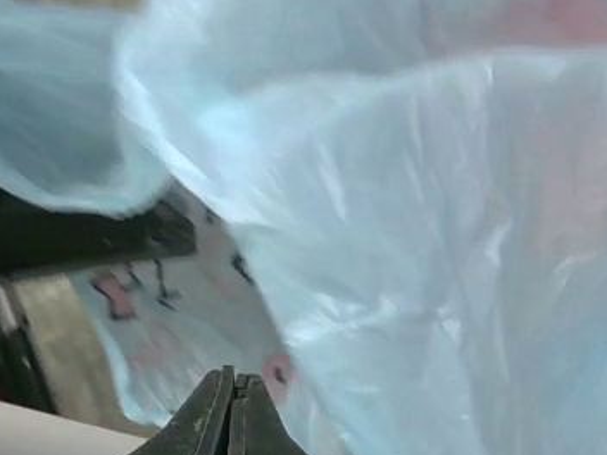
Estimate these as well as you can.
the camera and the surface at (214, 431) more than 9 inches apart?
No
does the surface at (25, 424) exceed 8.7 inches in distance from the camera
No
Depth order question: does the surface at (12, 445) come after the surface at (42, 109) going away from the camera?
No
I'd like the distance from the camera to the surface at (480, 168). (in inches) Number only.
5.4
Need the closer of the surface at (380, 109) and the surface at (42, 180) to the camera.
surface at (380, 109)
